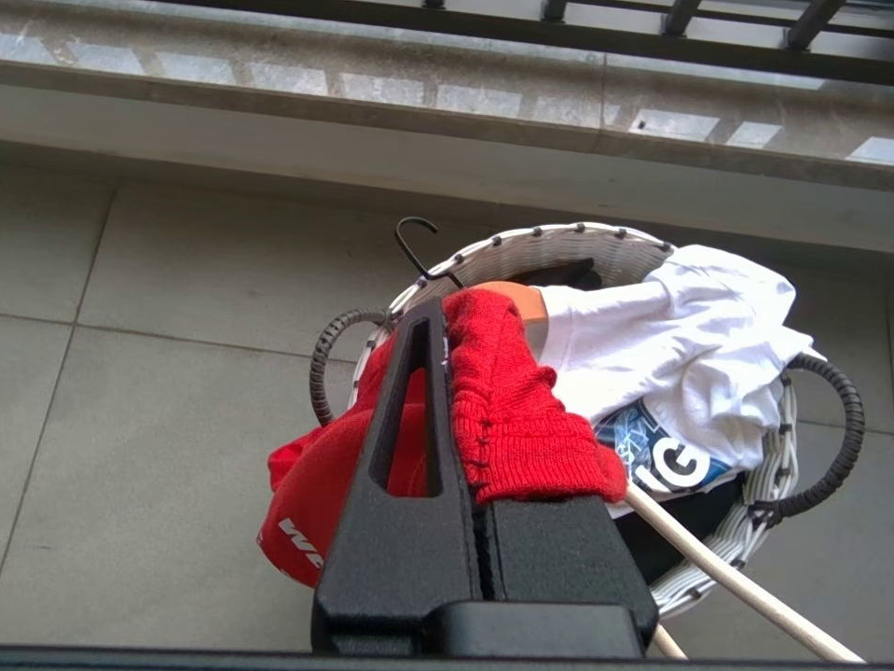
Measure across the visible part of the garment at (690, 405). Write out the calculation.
Real size ≈ 18.9 cm
Edge pixels: (653, 271), (713, 484)
Size in pixels = √((713 − 653)² + (484 − 271)²) = 221 px
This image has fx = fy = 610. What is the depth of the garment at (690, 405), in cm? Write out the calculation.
Distance from the camera = focal length × real size / size in pixels = 610 × 18.9 / 221 = 52.2 cm
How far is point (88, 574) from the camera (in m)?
0.813
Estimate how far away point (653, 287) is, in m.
0.535
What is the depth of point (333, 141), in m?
0.768
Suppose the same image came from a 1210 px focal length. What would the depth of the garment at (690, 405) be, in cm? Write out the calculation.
Distance from the camera = focal length × real size / size in pixels = 1210 × 18.9 / 221 = 103.5 cm
